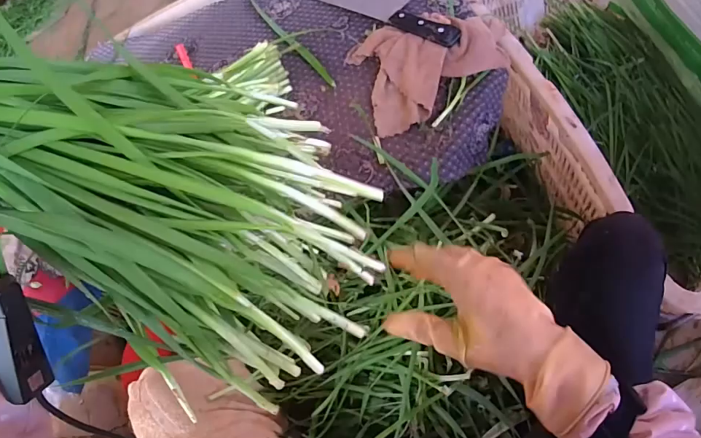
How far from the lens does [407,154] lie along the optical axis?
498 mm

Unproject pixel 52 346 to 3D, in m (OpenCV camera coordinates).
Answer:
(-0.470, 0.199, 0.580)

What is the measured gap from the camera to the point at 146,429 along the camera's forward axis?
1.293 feet

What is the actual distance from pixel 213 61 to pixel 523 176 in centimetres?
52.8

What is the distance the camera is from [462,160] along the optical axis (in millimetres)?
506

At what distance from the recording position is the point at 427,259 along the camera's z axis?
14.04 inches

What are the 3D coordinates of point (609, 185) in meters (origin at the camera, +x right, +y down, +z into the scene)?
(0.289, -0.045, 0.434)

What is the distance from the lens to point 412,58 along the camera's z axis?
0.523 m

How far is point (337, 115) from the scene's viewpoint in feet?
1.769

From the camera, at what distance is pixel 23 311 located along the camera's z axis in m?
0.177

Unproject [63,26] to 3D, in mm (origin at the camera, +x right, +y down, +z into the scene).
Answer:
(-1333, -1021, 1745)

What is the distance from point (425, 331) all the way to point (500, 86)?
0.342 meters

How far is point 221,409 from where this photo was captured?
42.5 cm

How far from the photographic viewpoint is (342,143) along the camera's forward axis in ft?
1.721

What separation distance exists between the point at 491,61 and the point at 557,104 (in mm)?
95

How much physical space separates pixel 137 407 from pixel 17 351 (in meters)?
0.277
